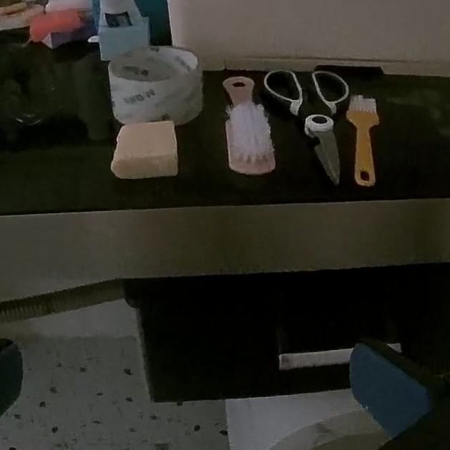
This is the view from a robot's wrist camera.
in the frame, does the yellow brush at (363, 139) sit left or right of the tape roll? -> right
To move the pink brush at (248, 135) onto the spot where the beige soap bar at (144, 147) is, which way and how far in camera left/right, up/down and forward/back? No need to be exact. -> 0.08m to the left, 0.01m down, 0.01m back
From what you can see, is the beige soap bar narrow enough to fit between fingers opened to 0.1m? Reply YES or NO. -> YES
